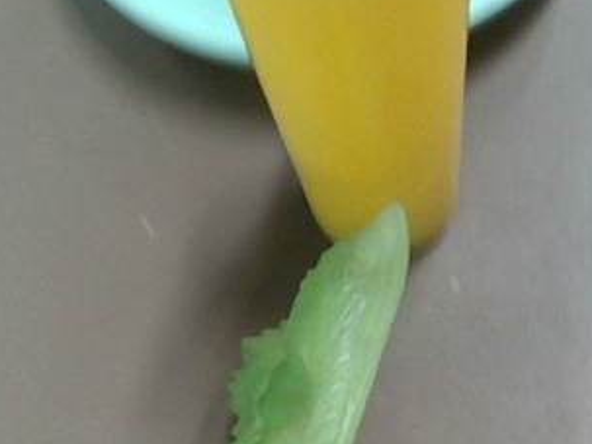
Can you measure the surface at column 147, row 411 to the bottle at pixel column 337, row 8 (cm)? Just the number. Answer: 14.8
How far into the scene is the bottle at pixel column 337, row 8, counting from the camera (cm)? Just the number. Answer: 12.3
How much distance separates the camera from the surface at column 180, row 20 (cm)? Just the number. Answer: 26.0
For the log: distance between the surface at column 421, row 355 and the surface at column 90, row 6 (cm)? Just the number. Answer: 17.6
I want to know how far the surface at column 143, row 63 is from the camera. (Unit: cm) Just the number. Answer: 27.9
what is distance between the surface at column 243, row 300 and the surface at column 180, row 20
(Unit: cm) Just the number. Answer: 9.5
